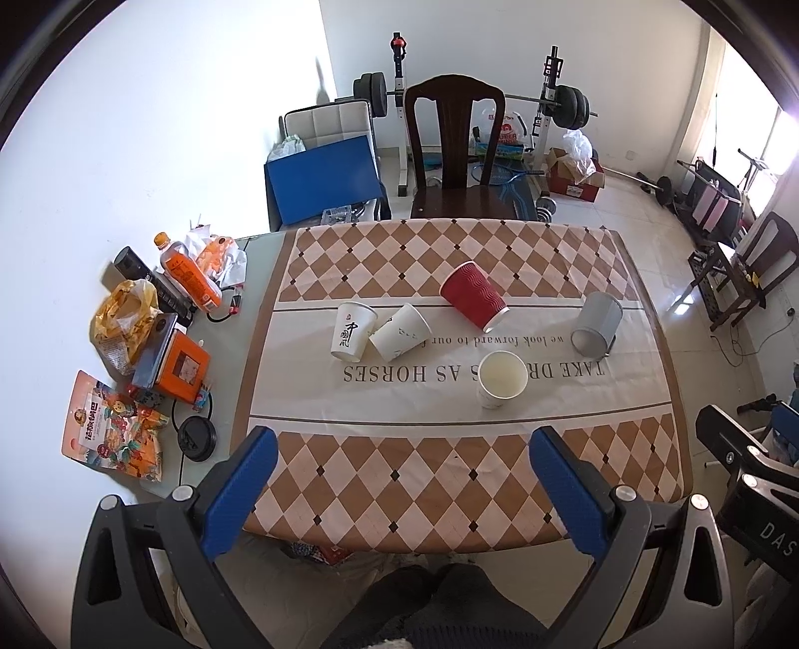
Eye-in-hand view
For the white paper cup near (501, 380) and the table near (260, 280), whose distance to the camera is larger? the table
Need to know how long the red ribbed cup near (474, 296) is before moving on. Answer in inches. 4.6 inches
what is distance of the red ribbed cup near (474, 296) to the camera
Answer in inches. 20.9 inches
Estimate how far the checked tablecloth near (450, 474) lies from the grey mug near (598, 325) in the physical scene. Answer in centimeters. 36.5 centimeters
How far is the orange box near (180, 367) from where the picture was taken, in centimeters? 49.0 centimeters
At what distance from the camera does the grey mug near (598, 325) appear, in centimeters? 46.9 centimeters
